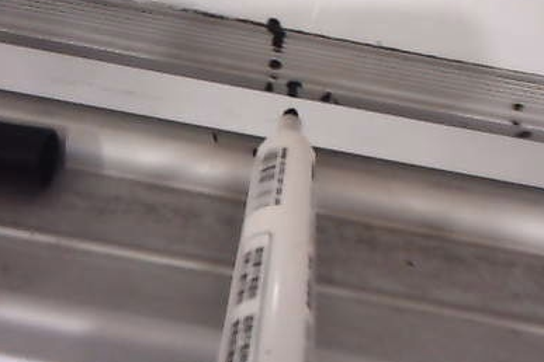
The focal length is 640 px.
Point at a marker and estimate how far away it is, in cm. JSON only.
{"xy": [267, 351], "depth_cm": 9.3}
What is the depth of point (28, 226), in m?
0.147
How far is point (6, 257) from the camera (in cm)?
13.9
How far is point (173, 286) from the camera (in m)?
0.138
